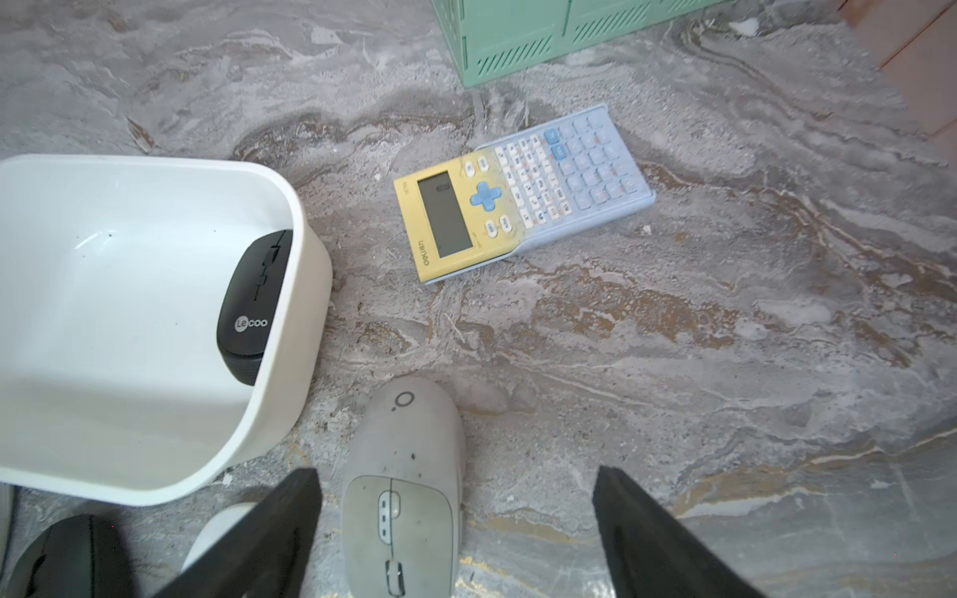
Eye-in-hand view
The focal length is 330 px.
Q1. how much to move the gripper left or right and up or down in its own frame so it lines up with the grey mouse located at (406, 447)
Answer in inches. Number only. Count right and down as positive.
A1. [-1, 2]

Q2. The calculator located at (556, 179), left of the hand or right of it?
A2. right

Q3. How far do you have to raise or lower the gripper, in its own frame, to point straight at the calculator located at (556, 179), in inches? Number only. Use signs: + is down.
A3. -2

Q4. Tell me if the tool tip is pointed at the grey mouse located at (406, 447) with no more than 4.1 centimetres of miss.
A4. no

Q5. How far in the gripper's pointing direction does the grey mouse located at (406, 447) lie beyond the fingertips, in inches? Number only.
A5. 2

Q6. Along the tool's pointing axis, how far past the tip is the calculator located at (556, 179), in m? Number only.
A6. 0.18

